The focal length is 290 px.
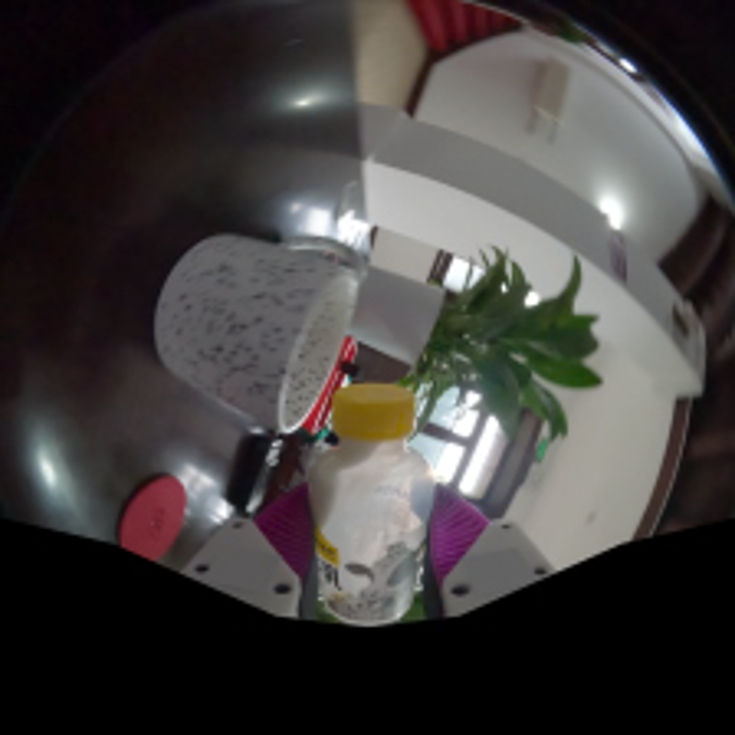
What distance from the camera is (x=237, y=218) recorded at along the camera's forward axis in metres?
0.137

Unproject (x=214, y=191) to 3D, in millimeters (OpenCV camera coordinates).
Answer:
(-76, -87, 107)

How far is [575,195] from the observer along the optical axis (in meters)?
0.887

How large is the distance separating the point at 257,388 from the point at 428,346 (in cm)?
42.9

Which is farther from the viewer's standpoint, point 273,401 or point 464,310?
point 464,310

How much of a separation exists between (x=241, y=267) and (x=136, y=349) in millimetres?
65

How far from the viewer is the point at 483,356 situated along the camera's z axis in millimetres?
464

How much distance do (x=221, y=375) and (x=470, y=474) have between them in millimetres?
3897

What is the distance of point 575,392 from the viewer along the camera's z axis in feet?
10.083

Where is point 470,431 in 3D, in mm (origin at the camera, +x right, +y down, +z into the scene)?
(1326, 842, 3497)

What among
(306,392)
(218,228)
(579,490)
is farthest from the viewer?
(579,490)

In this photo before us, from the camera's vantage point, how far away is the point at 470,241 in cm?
118.2

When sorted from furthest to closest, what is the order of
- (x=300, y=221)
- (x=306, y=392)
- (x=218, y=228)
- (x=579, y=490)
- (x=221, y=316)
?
(x=579, y=490) → (x=300, y=221) → (x=306, y=392) → (x=218, y=228) → (x=221, y=316)

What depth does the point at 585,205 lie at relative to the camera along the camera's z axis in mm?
881

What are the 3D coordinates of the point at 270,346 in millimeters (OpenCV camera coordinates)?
(-36, -7, 101)

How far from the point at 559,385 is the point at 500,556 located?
1.758 ft

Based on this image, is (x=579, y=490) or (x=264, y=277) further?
(x=579, y=490)

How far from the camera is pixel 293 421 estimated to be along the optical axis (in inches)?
5.92

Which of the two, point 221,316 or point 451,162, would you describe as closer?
point 221,316

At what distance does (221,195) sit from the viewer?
0.114 metres

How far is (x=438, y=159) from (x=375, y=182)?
288 mm

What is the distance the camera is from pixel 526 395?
1.647 feet

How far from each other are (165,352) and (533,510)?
12.855 feet
